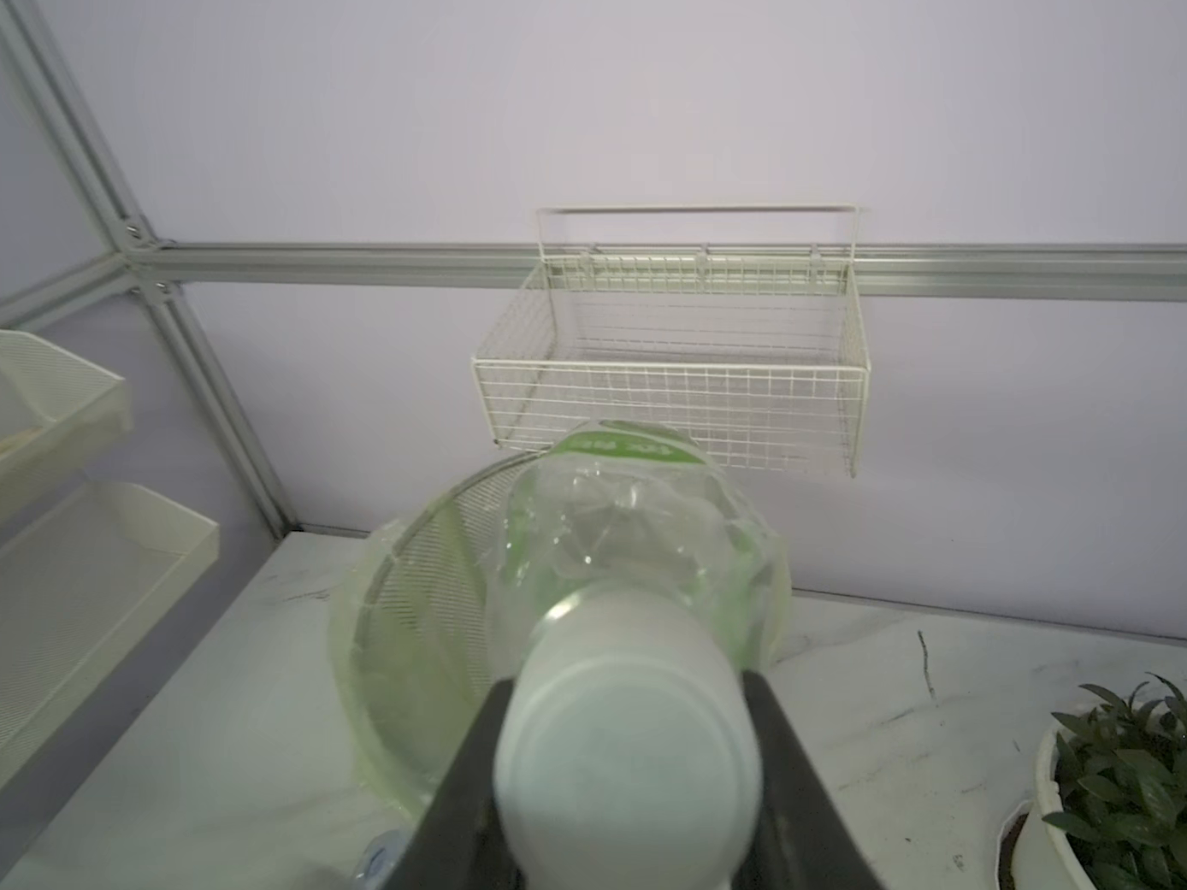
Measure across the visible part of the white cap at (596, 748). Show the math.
Physical size ≈ 3.0 cm
Edge pixels: (497, 748), (758, 748)
Size in pixels = 758 − 497 = 261 px
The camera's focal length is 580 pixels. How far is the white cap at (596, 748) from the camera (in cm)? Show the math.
Distance = focal length × physical size ÷ size in pixels = 580 × 3.0 ÷ 261 = 6.7 cm
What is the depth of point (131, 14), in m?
0.51
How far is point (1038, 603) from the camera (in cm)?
62.8
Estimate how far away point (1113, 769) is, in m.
0.37
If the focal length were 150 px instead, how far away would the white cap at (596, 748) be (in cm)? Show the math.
Distance = focal length × physical size ÷ size in pixels = 150 × 3.0 ÷ 261 = 1.7 cm
